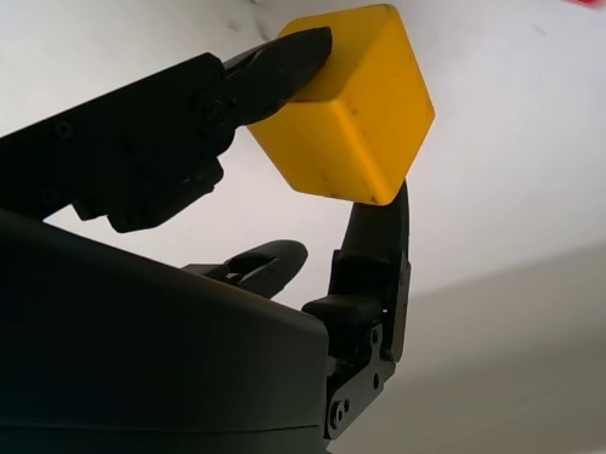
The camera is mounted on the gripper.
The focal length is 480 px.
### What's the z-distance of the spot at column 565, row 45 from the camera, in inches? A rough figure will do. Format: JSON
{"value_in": 10}

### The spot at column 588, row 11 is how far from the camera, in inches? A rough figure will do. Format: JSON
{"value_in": 10}

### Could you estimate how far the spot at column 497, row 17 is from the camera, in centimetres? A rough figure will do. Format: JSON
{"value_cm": 24}

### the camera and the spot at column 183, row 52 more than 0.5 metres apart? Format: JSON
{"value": false}

